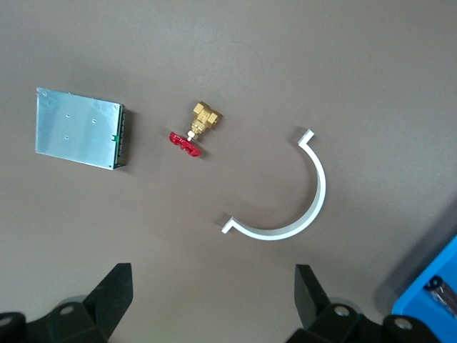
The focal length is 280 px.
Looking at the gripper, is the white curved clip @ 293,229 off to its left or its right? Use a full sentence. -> To line up with the white curved clip @ 293,229, the gripper must shift right.
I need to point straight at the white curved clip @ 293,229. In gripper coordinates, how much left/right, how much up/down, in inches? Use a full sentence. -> In the gripper's frame, pointing the fingers straight at the white curved clip @ 293,229 calls for a shift of 4.1in to the right and 1.6in down.
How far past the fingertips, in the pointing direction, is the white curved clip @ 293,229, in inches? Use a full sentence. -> The forward offset of the white curved clip @ 293,229 from the gripper's fingertips along the approach axis is 9.8in.
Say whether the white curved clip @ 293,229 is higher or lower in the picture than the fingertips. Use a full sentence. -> In the picture, the white curved clip @ 293,229 appears higher than the fingertips.
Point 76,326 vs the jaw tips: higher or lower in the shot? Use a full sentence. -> In the shot, point 76,326 appears lower than the jaw tips.
